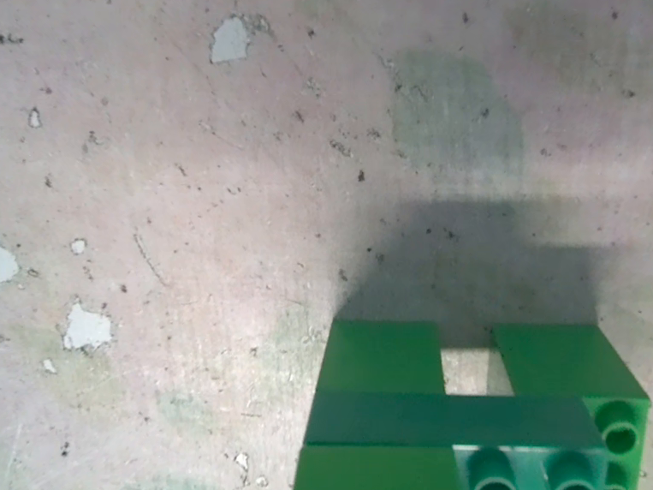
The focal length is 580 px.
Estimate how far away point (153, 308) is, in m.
0.177
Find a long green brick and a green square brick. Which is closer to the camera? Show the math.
Long green brick: at (381, 357), depth: about 15.0 cm
Green square brick: at (352, 479), depth: about 9.8 cm
Compare the depths: 9.8 < 15.0
Closer to the camera: green square brick
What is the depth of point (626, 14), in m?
0.147
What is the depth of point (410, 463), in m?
0.104
